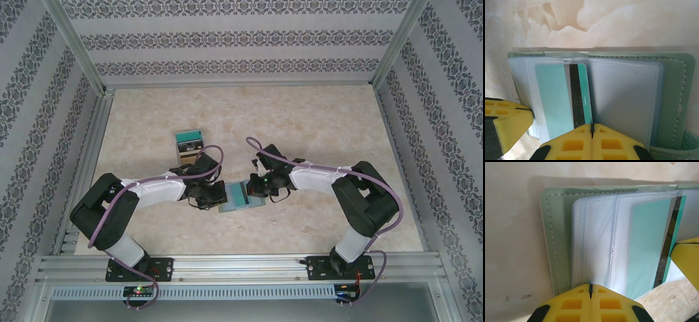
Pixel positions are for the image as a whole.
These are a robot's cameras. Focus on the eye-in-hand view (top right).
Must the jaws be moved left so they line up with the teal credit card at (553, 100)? yes
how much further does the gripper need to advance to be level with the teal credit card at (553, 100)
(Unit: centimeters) Along where the gripper points, the separation between its tips and the teal credit card at (553, 100) is 2.8 cm.
